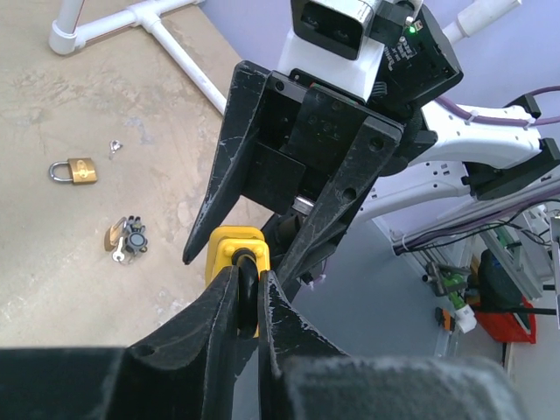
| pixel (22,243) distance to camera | 17.6 in |
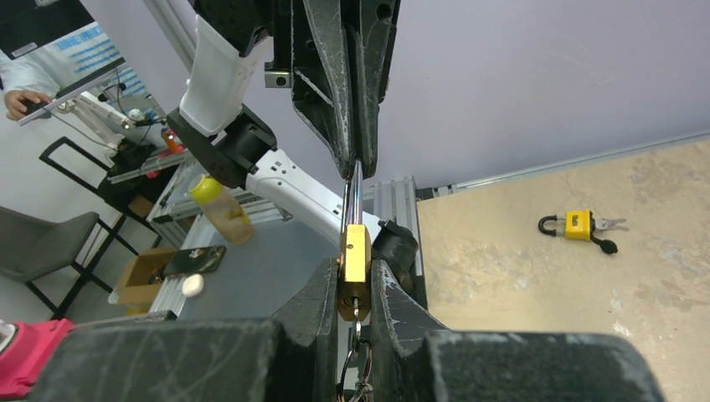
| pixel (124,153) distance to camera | 55.7 in |
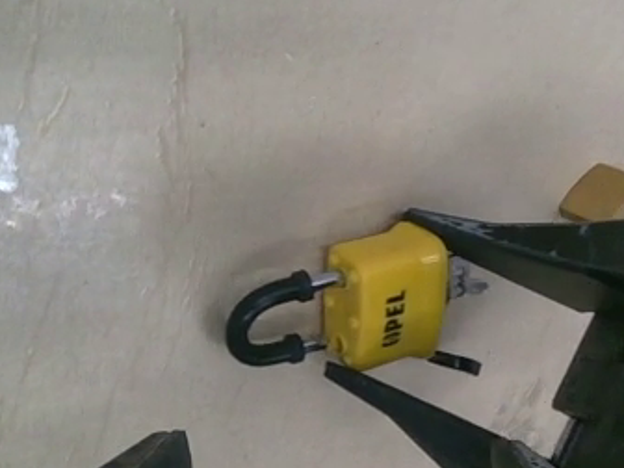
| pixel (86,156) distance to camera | 8.9 in |
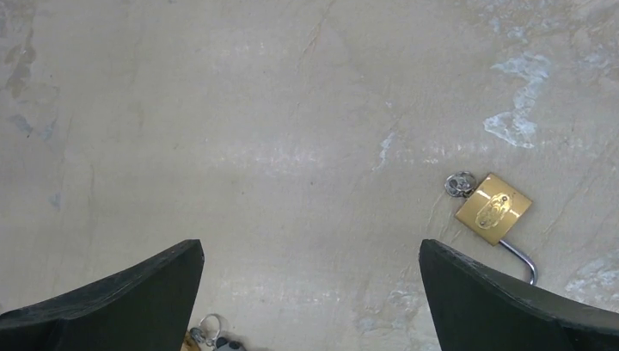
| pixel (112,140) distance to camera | 13.8 in |
